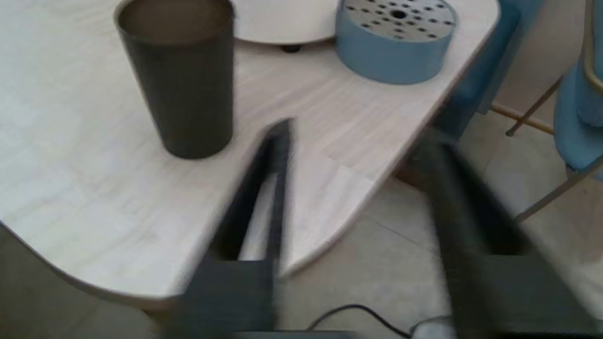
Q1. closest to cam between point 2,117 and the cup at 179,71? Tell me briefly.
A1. Should be the cup at 179,71.

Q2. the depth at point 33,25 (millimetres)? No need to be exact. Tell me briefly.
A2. Its depth is about 504 millimeters.

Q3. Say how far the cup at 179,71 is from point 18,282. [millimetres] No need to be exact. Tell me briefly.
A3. Roughly 1134 millimeters.

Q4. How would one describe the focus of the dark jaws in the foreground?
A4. Blurred and out of focus.

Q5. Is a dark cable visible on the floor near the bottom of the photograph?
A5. Yes, it is visible.

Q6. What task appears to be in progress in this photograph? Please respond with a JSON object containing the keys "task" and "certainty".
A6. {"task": "handling items on a table with a gripper, possibly the dark cup or the blue perforated holder", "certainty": "low"}

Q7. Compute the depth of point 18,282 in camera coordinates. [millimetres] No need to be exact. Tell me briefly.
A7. I'd estimate 1134 millimeters.

